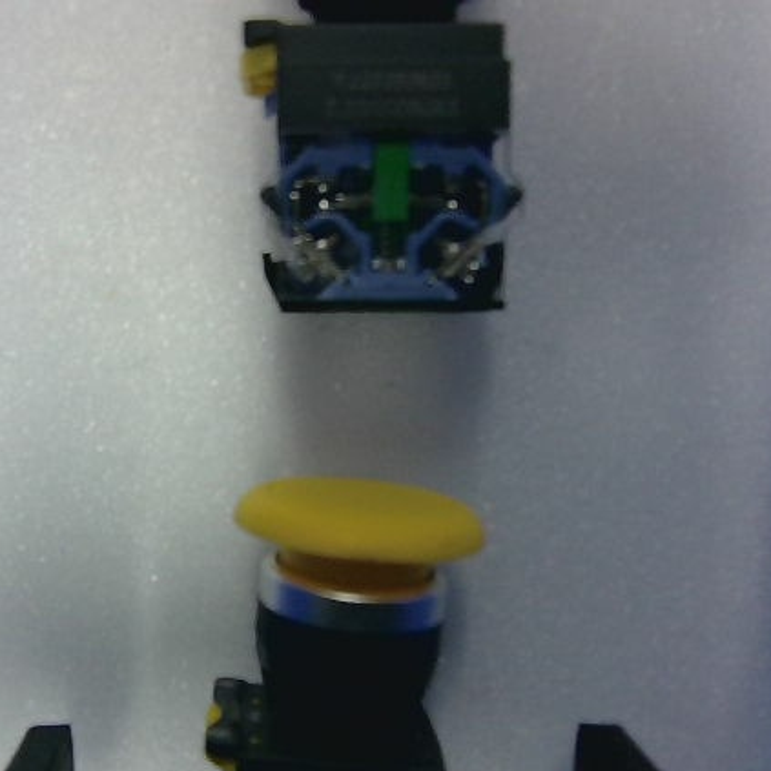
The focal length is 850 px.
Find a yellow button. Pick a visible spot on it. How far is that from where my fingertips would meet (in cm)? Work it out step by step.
Where the fingertips would meet: pixel (332, 744), depth ≈ 16.0 cm
Yellow button: pixel (361, 520), depth ≈ 12.8 cm
Forward = object depth - fingertip depth = 12.8 - 16.0 = -3.2 cm
Right of the fingertips ≈ 0.2 cm
Down from the fingertips ≈ -4.5 cm
Total distance = sqrt(forward^2 + right^2 + down^2) = sqrt((-3.2)^2 + 0.2^2 + (-4.5)^2) = 5.5 cm
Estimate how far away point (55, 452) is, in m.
0.152
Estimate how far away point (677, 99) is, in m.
0.143
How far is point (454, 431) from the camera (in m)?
0.150
